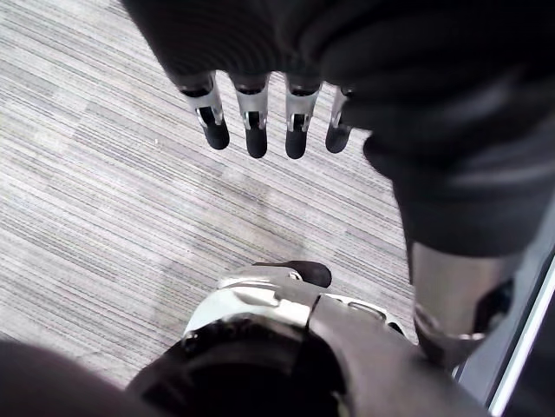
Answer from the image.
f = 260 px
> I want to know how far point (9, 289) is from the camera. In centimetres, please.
56.8 cm
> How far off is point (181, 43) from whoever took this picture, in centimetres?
7.9 cm
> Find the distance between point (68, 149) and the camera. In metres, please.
0.586 m
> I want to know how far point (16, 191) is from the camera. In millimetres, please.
577 mm
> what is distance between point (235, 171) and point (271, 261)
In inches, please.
8.8 in
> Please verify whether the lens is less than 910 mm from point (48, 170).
yes
